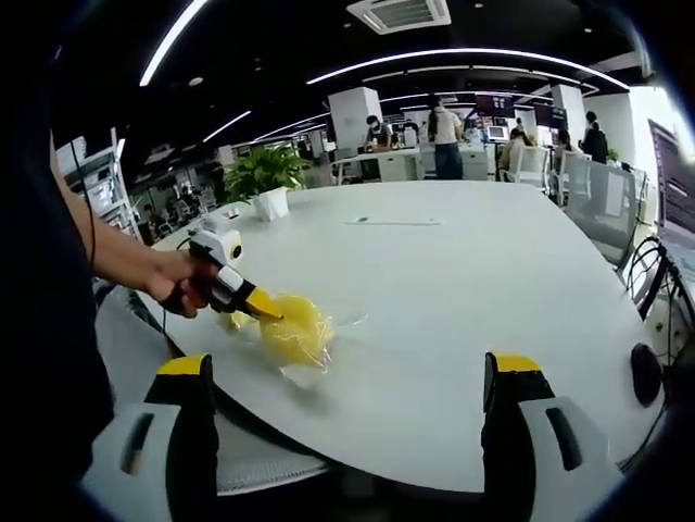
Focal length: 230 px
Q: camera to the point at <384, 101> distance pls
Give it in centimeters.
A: That's 535.8 cm.
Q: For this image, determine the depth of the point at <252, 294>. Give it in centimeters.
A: Close to 26.5 cm.
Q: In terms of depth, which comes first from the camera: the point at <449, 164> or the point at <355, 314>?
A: Pretty sure it's the point at <355, 314>.
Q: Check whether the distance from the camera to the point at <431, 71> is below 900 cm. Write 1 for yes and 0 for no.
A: 1
